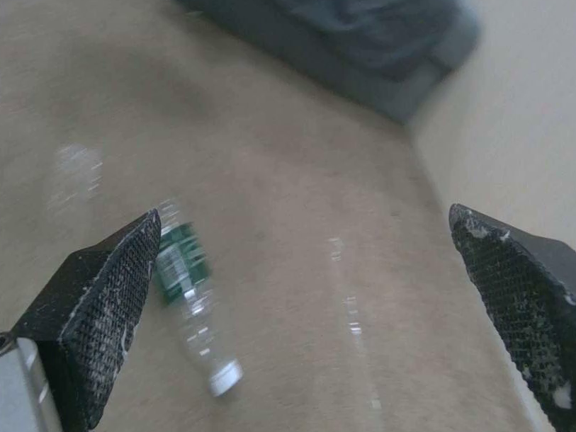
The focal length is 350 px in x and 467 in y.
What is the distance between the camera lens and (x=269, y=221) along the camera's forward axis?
22.63 inches

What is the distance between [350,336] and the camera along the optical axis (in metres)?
0.55

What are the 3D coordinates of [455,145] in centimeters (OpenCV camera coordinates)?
(40.3, -12.7, 84.3)

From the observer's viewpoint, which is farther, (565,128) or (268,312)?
(565,128)

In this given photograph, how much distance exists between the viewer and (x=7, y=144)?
39.7cm

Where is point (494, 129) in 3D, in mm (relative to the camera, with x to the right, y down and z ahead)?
(444, -140, 756)

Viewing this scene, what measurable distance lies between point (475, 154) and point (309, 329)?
533 mm

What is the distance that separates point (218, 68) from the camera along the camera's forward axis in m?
0.67

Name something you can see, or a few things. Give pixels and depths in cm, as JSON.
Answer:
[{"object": "bottle", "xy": [187, 288], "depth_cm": 38.6}]

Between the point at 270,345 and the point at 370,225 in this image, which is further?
the point at 370,225

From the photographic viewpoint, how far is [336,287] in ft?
1.92

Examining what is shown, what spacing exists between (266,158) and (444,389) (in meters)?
0.43

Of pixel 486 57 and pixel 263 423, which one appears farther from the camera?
pixel 486 57

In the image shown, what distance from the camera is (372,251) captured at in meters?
0.66

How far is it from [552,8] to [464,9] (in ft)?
0.51

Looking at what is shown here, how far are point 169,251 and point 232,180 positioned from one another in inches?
8.13

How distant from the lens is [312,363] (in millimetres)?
490

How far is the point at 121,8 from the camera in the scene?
0.60 metres
